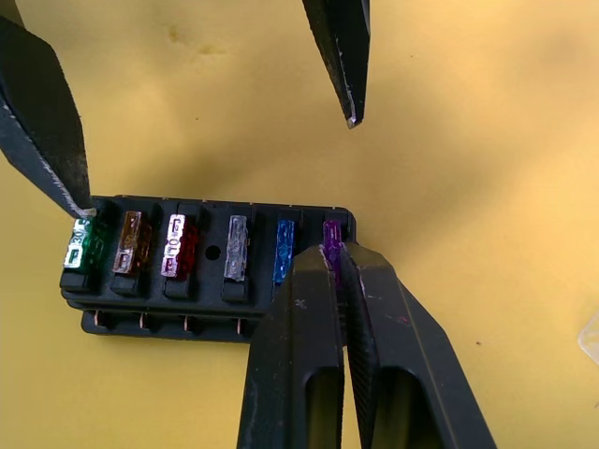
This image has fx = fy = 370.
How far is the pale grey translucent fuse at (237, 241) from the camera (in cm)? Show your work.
True size ≈ 2.2 cm
Opposite edges: (234, 279), (240, 215)
Size in pixels = sqrt((240 - 234)^2 + (279 - 215)^2) = 64 px
Distance = focal length * true size / size in pixels = 370 * 2.2 / 64 = 12.7 cm
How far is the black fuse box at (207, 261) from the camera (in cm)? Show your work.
True size ≈ 5.0 cm
Opposite edges: (203, 340), (211, 201)
Size in pixels = sqrt((211 - 203)^2 + (340 - 201)^2) = 139 px
Distance = focal length * true size / size in pixels = 370 * 5.0 / 139 = 13.3 cm
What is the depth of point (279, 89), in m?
0.171
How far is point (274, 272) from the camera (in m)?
0.123
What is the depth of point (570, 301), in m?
0.144
